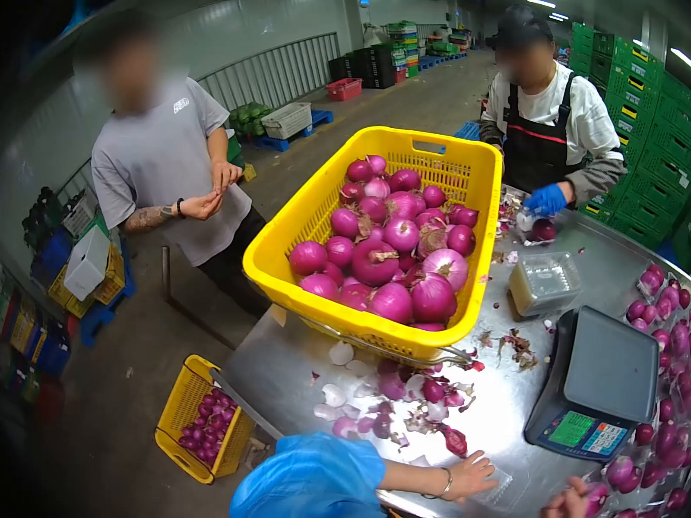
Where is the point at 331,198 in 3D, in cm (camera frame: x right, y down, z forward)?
(-4.0, -16.2, 70.3)

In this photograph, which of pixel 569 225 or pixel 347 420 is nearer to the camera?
pixel 347 420

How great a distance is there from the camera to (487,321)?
0.607 metres

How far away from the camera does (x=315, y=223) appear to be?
0.668m

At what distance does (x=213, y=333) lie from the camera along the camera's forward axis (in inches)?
34.59

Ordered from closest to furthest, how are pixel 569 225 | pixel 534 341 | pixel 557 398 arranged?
pixel 557 398, pixel 534 341, pixel 569 225

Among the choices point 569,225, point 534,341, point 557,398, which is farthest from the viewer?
point 569,225

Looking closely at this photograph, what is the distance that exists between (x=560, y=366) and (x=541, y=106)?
78.0 centimetres

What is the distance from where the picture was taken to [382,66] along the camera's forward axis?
4983mm

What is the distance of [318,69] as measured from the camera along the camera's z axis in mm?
5113

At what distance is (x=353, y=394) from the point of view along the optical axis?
21.97 inches

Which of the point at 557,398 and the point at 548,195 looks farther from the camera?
the point at 548,195

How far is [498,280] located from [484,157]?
14.10 inches

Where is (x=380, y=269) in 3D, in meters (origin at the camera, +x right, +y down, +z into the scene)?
(0.079, 0.025, 0.596)

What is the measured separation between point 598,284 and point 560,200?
353mm

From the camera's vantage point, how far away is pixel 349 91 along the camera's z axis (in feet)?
14.830

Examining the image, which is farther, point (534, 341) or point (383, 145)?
point (383, 145)

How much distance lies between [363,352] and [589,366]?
55.7cm

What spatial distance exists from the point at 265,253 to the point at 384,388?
394mm

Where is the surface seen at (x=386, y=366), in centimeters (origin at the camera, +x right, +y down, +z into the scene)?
(9.4, 25.7, 59.2)

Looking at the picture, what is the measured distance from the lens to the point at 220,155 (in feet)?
2.611

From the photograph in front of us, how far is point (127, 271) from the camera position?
208.1 centimetres

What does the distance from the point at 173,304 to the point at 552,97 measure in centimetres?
147.3
